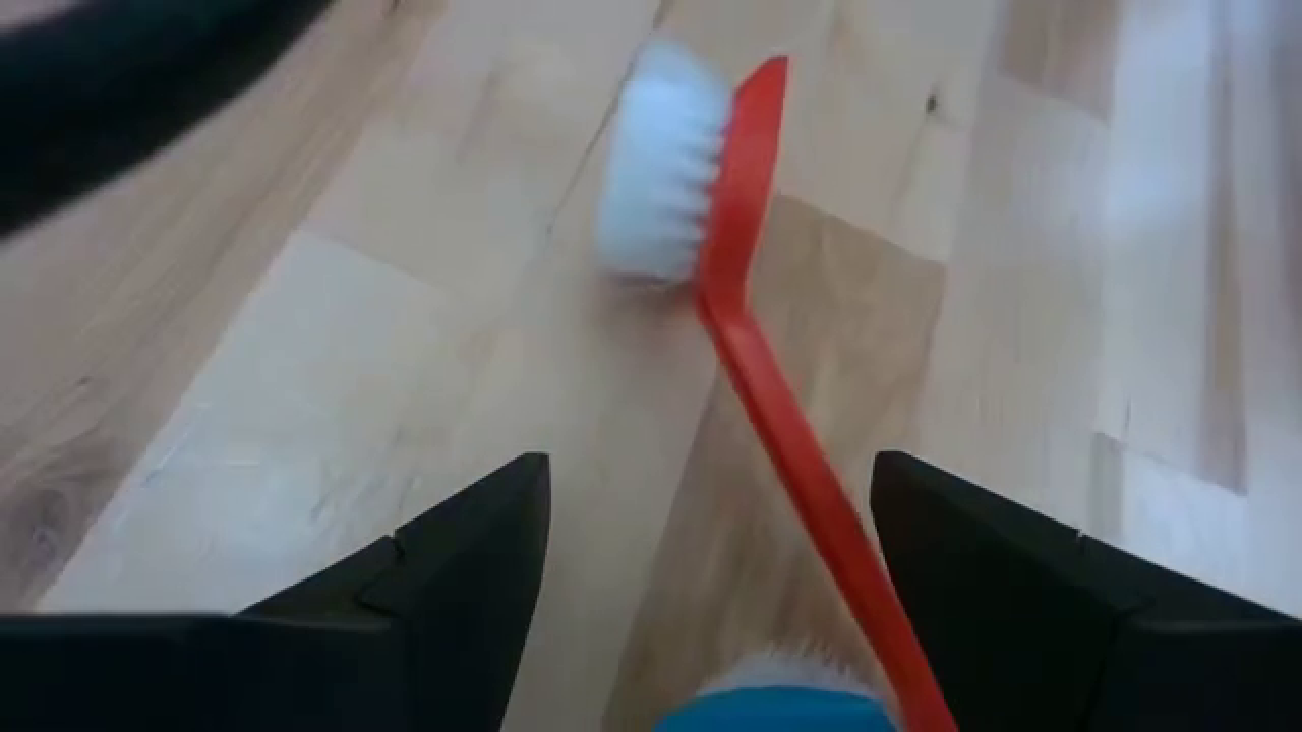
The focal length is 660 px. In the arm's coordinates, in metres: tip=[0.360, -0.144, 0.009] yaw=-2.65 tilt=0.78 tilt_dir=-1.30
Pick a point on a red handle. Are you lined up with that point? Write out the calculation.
Red handle: pixel (784, 440)
Spot straight below the gripper: (688, 509)
Offset right in the image ≈ 0.012 m
Offset up in the image ≈ 0.008 m
Image right, in the arm's axes = (cos(yaw), sin(yaw)) = (cos(-2.65), sin(-2.65)) = (-0.882, -0.472)
Image up, in the arm's axes = (-sin(yaw), cos(yaw)) = (0.472, -0.882)
Move = offset right * image right + offset up * image up = 0.012 * (-0.882, -0.472) + 0.008 * (0.472, -0.882) = (-0.007, -0.013) m
New position = tip + move = (0.360, -0.144) + (-0.007, -0.013) = (0.353, -0.157) m
Length of the move = sqrt((-0.007)^2 + (-0.013)^2) = 0.015 m
Lined up (within 0.02 m)? 0.015 < 0.02, so yes
